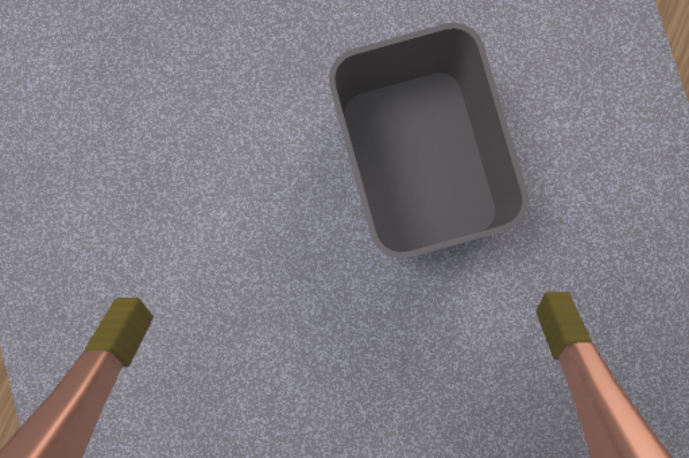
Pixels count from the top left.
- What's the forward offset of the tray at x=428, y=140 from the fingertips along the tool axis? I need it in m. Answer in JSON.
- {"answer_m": 0.125}
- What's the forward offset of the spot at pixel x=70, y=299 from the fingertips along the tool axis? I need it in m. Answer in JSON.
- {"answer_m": 0.066}
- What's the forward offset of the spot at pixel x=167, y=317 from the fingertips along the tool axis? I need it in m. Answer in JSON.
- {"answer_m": 0.058}
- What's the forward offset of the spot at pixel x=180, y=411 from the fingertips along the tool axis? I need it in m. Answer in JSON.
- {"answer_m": 0.019}
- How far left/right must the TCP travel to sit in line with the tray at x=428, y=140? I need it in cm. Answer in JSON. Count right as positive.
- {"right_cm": 3.8}
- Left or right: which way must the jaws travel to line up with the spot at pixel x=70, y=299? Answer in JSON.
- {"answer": "left"}
